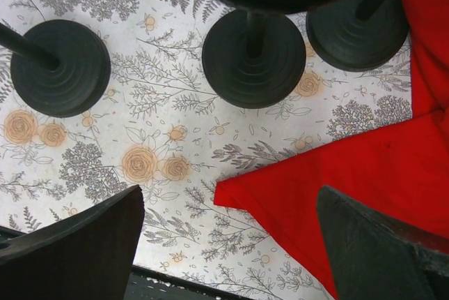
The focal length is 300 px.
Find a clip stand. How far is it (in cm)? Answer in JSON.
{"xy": [358, 26], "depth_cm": 31.6}
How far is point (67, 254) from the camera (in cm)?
8.1
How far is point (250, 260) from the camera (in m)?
0.326
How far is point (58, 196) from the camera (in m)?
0.338
